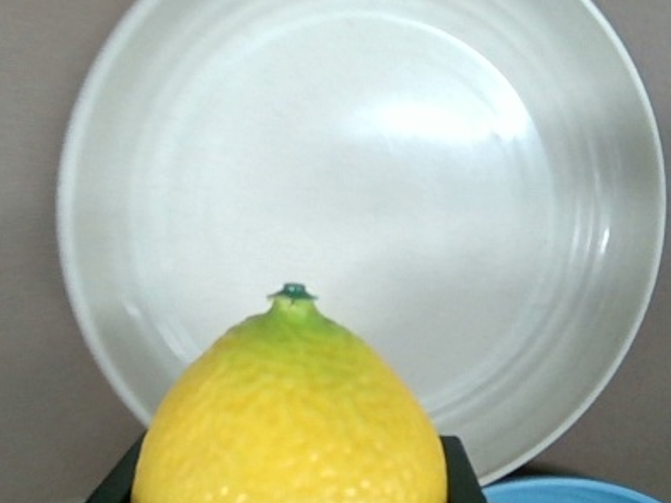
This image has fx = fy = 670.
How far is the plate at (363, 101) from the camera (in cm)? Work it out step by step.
Physical size ≈ 19.7 cm
Edge pixels: (71, 123), (661, 229)
Size in the image = √((661 − 71)² + (229 − 123)²) = 599 px
Distance from the camera = focal length × physical size / size in the image = 670 × 19.7 / 599 = 22.0 cm
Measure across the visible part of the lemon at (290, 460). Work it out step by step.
Physical size ≈ 5.8 cm
Edge pixels: (139, 460), (442, 460)
Size in the image = 442 − 139 = 303 px
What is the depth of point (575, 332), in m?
0.24
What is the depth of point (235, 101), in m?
0.22
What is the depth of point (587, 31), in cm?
21.8
